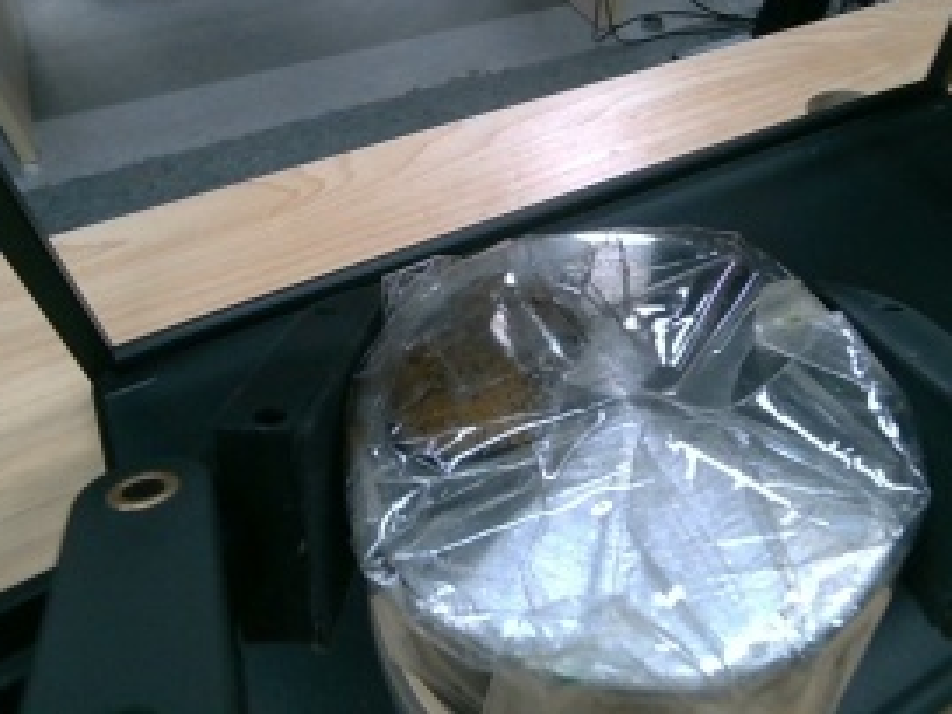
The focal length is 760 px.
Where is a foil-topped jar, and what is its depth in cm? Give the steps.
Pixel: (642, 491)
Edges: (351, 470), (918, 470)
Size in pixels = 918 - 351 = 567 px
True size ≈ 5.5 cm
Distance = focal length × true size / size in pixels = 760 × 5.5 / 567 = 7.4 cm
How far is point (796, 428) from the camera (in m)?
0.075
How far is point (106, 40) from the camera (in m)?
1.717
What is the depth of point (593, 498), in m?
0.070
